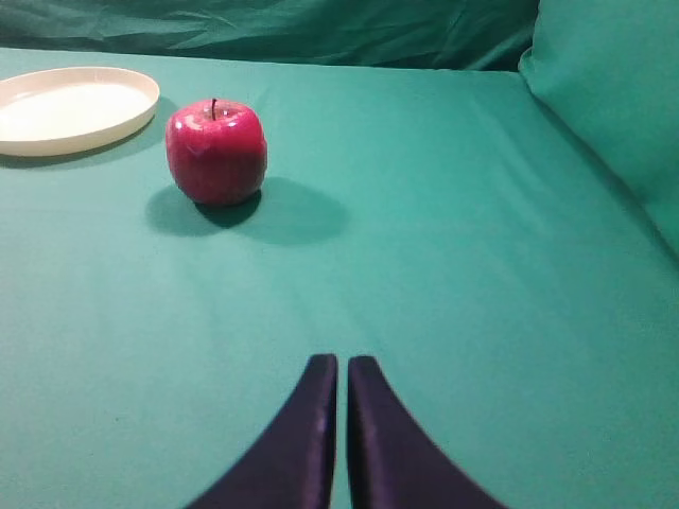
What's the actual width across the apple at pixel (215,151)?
about 7.2 cm
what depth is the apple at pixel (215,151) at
about 37.0 cm
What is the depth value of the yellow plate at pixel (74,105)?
about 55.5 cm
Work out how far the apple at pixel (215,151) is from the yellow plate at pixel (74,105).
about 27.7 cm
